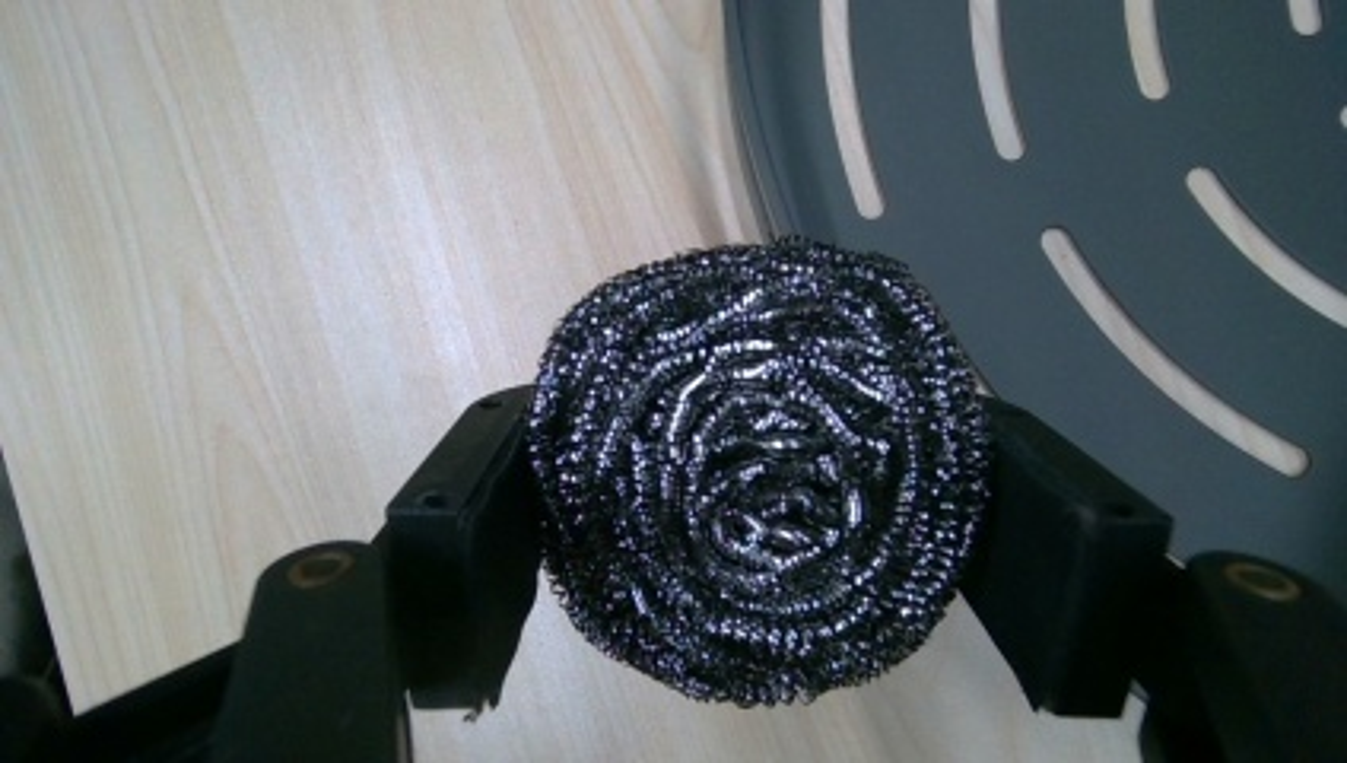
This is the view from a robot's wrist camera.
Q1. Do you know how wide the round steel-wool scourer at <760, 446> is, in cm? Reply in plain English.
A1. The real width of the round steel-wool scourer at <760, 446> is roughly 4.5 centimetres.

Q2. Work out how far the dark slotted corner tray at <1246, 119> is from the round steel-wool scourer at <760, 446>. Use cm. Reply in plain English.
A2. Measured point to point, the dark slotted corner tray at <1246, 119> and the round steel-wool scourer at <760, 446> are 19.8 centimetres apart.

